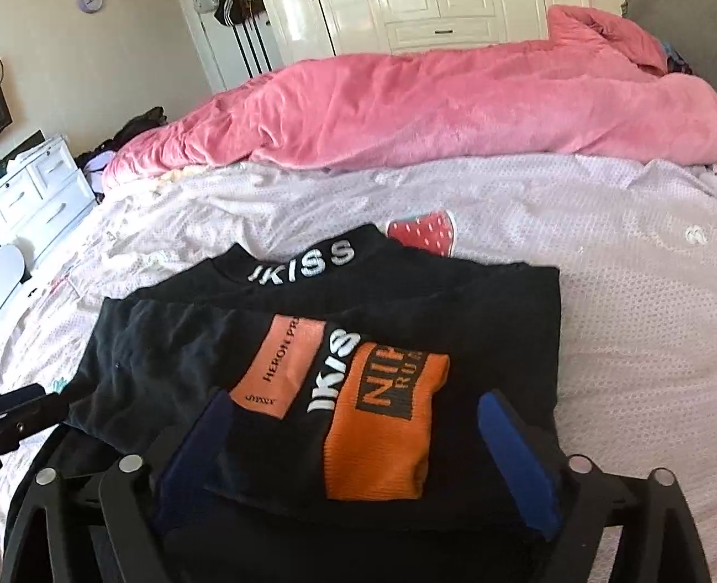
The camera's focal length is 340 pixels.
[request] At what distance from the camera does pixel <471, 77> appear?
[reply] Roughly 305 mm.
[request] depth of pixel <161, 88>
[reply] Close to 2106 mm.
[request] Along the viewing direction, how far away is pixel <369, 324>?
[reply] Pixel <369, 324> sits about 213 mm away.
